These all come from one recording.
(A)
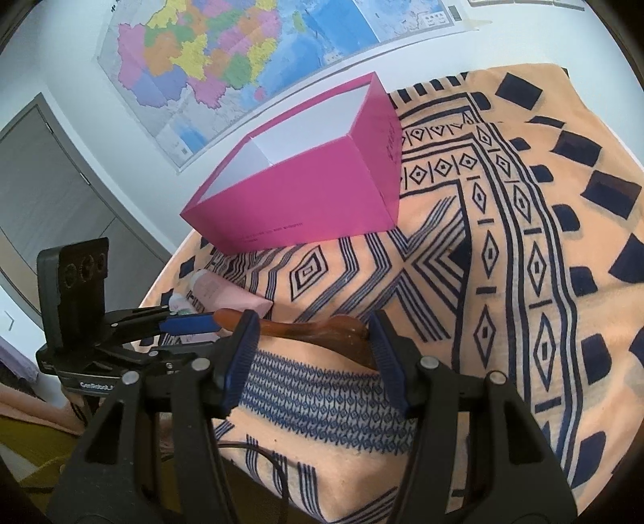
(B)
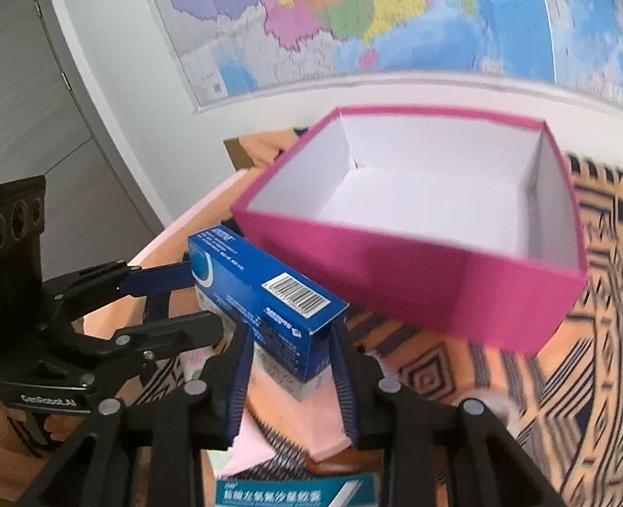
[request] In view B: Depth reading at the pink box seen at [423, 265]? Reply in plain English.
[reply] I'd say 18.0 cm.
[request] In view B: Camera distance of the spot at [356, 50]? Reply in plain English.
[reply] I'd say 35.4 cm.
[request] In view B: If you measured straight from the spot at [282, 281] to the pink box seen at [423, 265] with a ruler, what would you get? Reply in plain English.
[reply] approx 10.1 cm
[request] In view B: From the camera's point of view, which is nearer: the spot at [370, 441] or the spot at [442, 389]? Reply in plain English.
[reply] The spot at [370, 441], it seems.
